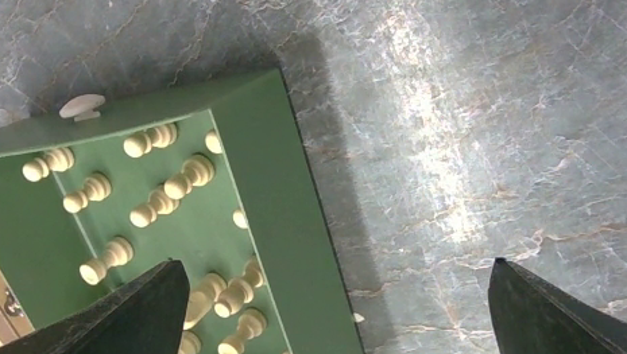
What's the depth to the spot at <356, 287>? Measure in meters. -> Approximately 0.304 meters
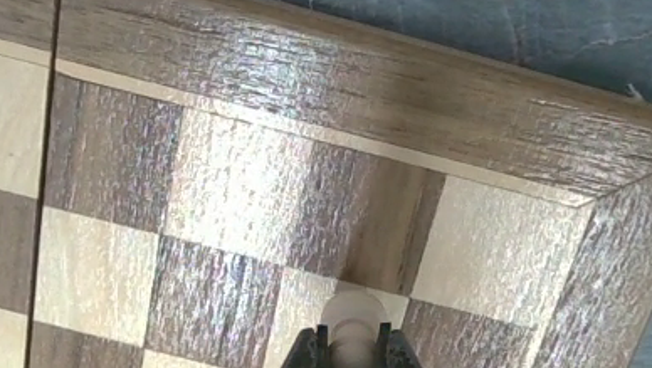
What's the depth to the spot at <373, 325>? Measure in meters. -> Approximately 0.162 meters
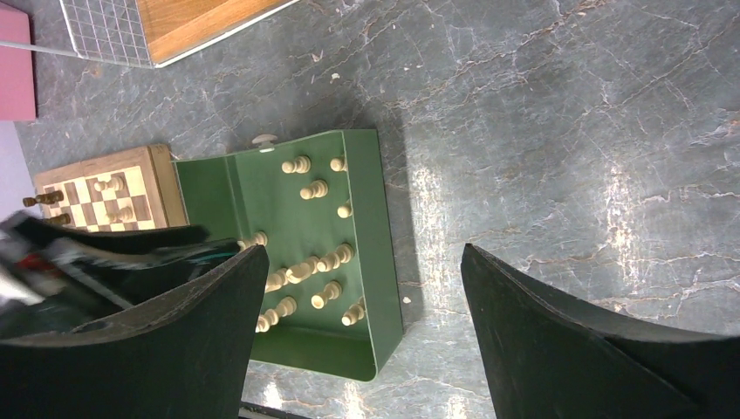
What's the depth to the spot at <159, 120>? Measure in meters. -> Approximately 0.435 meters
